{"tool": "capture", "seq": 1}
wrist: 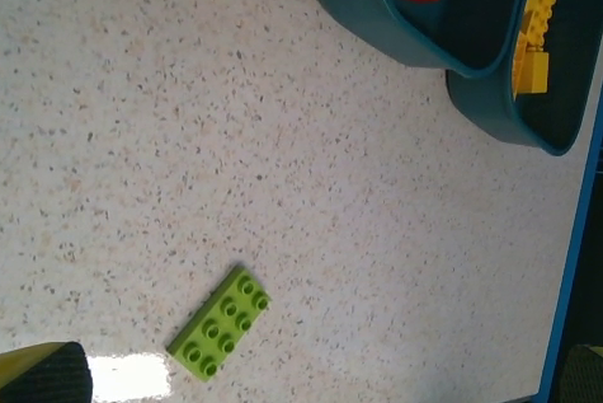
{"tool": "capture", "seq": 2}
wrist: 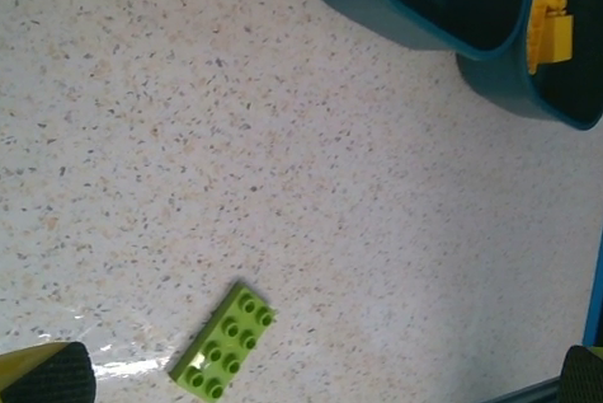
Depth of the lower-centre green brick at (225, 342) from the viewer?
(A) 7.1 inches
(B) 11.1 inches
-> B
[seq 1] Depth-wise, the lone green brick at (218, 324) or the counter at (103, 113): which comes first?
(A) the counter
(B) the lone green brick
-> A
